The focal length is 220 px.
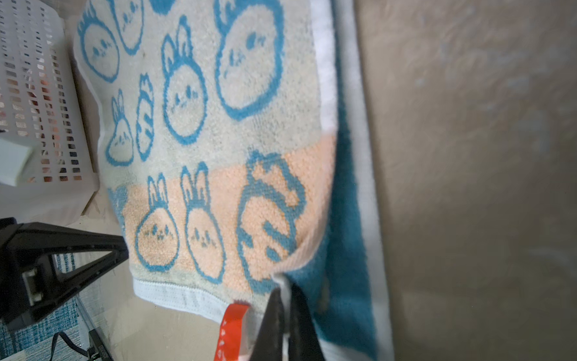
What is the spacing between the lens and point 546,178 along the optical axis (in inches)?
2.03

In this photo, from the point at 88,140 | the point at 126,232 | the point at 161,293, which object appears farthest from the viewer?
the point at 88,140

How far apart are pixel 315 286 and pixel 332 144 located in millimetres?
54

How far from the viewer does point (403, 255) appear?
73 mm

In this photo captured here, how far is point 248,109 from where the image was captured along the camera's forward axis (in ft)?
0.318

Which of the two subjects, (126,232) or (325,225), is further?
(126,232)

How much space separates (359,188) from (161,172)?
142mm

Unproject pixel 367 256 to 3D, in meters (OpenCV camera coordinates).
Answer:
(0.028, 0.025, 0.080)

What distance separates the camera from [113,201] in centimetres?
22.9

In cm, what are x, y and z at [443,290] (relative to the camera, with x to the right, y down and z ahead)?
(4.7, 3.1, 6.7)

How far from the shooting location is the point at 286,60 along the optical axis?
81 millimetres

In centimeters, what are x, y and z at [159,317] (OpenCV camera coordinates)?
(-12.9, 12.7, 21.8)

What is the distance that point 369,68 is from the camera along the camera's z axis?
69 mm

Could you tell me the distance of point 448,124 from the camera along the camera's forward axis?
61 millimetres

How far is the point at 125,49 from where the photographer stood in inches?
6.66

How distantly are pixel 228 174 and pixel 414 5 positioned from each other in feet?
0.311

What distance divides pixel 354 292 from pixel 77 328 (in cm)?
88.5

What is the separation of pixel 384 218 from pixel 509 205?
3.1 cm

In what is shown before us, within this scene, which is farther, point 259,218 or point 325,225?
point 259,218

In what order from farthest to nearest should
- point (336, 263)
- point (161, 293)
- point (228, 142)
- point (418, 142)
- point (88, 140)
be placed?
point (88, 140)
point (161, 293)
point (228, 142)
point (336, 263)
point (418, 142)

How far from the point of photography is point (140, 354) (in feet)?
0.898

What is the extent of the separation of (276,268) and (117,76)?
8.13 inches

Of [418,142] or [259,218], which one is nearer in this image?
[418,142]
